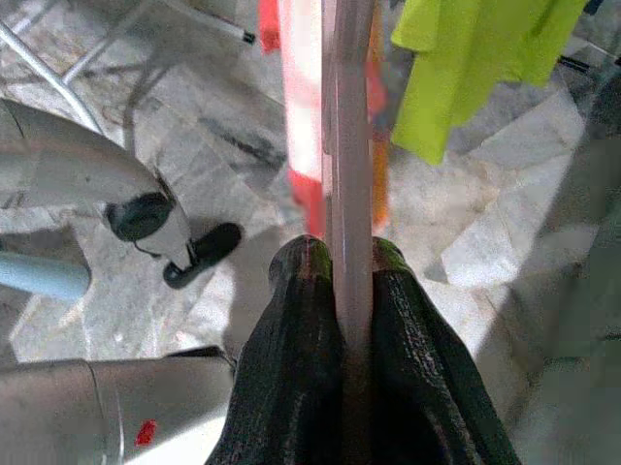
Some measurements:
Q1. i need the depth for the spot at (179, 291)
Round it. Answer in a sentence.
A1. In camera coordinates, the spot at (179, 291) has a depth of 81 centimetres.

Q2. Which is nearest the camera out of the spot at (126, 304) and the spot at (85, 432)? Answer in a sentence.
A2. In the depth comparison of the spot at (126, 304) and the spot at (85, 432), the closer one is the spot at (85, 432).

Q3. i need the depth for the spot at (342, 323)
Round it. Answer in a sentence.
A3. The spot at (342, 323) has a depth from the camera of 7 centimetres.

